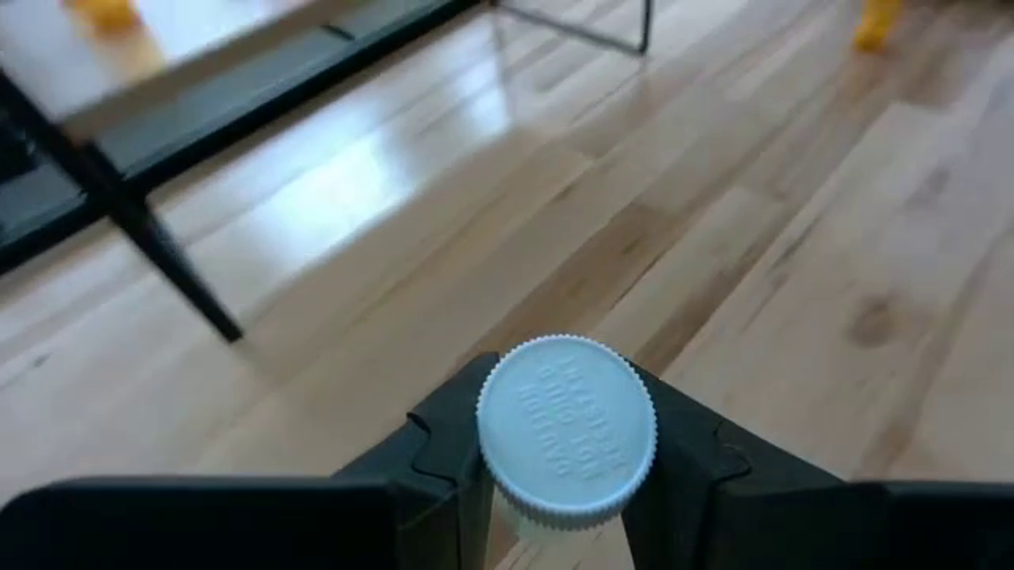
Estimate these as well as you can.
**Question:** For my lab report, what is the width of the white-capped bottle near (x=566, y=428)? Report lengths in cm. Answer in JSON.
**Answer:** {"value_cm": 2.6}

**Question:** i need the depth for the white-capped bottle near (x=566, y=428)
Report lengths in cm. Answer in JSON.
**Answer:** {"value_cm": 7.2}

